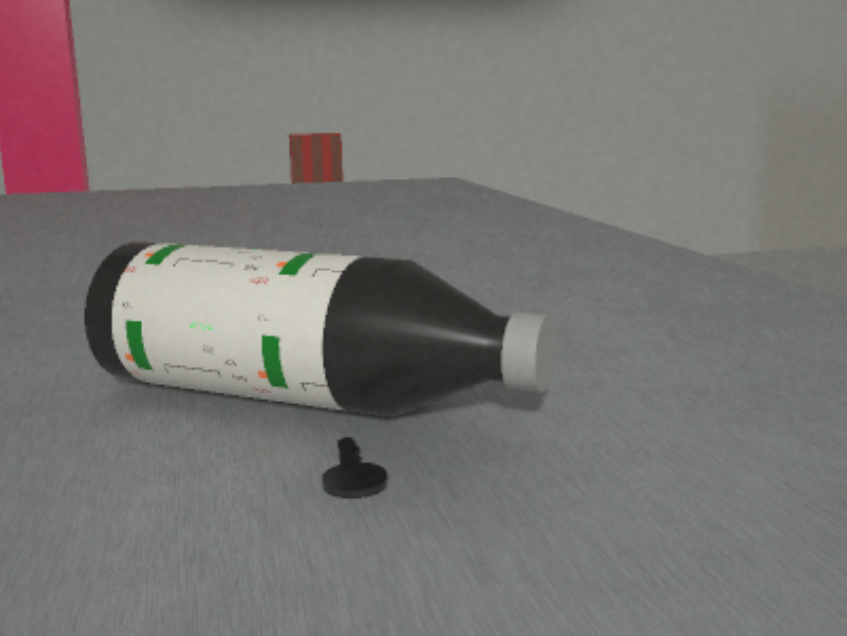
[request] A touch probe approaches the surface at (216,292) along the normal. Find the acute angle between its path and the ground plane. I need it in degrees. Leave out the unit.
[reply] 37
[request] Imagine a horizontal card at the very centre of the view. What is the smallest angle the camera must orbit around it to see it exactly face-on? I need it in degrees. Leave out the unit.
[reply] 75
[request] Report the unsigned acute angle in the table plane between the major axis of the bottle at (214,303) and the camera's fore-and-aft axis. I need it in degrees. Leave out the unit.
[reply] 67
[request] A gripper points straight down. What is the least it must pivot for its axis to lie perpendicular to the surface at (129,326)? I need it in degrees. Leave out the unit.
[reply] 85
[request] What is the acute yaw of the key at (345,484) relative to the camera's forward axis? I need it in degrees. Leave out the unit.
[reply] 18
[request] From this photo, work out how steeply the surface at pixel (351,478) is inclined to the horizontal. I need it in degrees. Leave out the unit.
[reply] 1
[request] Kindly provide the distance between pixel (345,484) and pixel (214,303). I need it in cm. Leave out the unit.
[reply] 11
